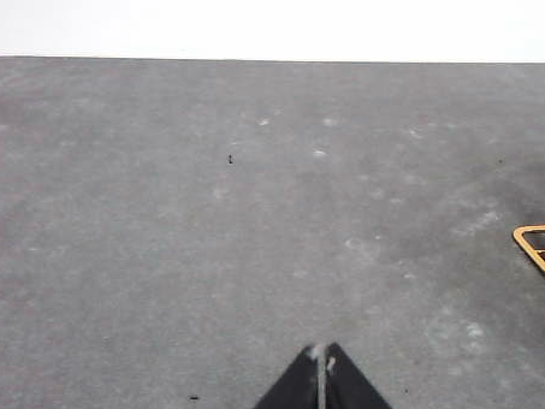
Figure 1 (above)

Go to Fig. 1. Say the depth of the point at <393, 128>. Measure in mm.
539 millimetres
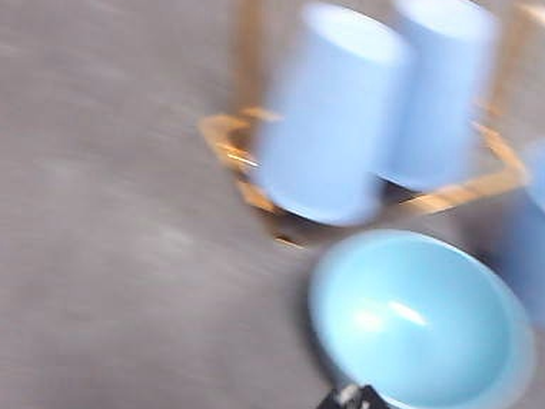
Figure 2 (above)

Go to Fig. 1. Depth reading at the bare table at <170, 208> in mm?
410 millimetres
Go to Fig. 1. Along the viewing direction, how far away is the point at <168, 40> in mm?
718 millimetres
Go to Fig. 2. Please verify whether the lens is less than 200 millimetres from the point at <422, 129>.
No
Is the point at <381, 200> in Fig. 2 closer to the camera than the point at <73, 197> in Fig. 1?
No
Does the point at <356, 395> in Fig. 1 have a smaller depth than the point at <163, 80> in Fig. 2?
Yes
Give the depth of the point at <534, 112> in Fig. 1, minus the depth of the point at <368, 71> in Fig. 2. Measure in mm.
215 millimetres
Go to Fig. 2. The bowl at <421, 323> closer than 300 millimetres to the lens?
No
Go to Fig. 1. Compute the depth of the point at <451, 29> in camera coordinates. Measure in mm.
703 millimetres
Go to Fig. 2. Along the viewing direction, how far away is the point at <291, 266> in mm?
444 millimetres
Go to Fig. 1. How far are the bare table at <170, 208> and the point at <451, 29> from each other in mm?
482 millimetres
